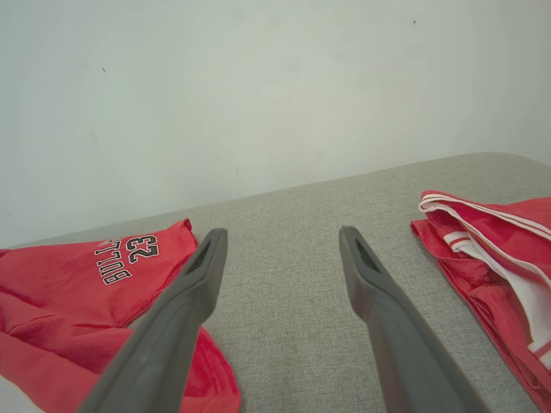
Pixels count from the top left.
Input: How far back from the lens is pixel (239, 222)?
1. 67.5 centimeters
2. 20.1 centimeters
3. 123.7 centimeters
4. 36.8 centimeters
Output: 4
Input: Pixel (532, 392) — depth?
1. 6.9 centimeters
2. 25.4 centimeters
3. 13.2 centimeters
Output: 3
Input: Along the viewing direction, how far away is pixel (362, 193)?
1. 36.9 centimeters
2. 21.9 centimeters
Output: 1
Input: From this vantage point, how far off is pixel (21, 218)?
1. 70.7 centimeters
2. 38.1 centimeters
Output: 1
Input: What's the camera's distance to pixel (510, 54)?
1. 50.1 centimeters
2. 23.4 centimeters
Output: 1
